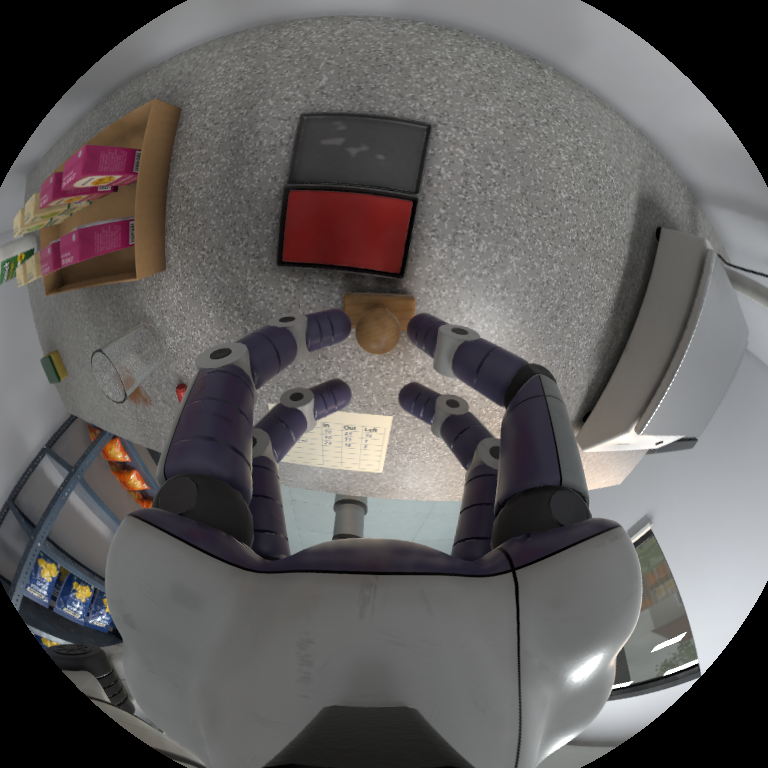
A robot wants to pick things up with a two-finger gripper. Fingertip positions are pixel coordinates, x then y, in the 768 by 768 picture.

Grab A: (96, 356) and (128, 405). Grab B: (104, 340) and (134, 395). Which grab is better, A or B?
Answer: B

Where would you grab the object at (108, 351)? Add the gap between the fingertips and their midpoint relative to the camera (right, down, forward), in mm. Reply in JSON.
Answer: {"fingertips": [[107, 331], [142, 395]], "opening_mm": 89, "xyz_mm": [-298, -22, 190]}

